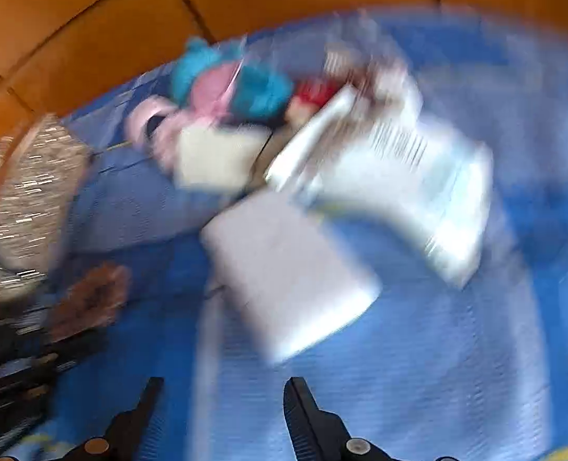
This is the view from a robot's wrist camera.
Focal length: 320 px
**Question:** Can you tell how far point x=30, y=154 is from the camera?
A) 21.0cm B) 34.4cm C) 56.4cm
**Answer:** A) 21.0cm

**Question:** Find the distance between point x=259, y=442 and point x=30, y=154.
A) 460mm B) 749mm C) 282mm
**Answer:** C) 282mm

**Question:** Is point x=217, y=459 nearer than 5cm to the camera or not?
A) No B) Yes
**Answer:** A) No

